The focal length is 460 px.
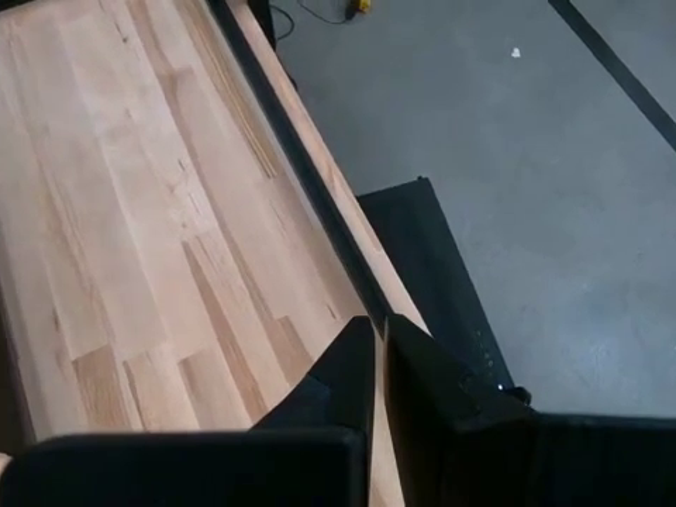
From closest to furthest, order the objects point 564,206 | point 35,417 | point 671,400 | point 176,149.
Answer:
point 35,417
point 176,149
point 671,400
point 564,206

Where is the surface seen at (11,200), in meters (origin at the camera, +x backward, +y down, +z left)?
(-0.482, -0.057, 0.353)

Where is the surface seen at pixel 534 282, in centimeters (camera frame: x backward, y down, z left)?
(-136.5, 8.6, -58.7)

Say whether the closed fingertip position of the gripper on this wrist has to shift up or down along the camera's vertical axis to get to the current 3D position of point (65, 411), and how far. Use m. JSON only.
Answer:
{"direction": "down", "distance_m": 0.126}

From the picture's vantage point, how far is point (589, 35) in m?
1.699

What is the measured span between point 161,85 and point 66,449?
58.0 cm

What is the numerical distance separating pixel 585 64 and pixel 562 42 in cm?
11.7

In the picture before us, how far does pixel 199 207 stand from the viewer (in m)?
0.482

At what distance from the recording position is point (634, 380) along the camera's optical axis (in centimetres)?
127.4

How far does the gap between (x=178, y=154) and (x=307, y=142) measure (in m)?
0.146

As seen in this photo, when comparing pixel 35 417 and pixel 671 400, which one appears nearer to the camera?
pixel 35 417

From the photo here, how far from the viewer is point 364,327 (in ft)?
0.313

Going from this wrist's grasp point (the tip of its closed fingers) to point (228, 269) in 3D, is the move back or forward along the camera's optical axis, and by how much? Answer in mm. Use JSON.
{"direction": "forward", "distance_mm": 350}

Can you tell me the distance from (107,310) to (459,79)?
1.509 meters

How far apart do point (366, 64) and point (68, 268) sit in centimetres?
142.3

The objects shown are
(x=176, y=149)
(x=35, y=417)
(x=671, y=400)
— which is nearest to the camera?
(x=35, y=417)

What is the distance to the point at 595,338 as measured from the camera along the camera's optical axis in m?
1.311

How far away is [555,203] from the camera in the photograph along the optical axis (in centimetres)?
145.7

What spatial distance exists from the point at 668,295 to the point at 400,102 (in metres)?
1.032

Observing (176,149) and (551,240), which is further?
(551,240)

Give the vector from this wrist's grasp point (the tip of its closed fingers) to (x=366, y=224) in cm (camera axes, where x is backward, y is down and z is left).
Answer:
(-36.6, -4.9, -2.1)

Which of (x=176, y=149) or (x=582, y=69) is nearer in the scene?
(x=176, y=149)

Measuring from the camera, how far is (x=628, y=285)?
136.9 cm

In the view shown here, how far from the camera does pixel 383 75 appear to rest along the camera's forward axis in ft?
5.321

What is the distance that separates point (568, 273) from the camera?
1376 millimetres

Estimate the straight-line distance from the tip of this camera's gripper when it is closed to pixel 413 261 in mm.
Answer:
688

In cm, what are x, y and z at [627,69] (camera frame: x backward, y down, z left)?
(-164.8, -66.5, -104.6)
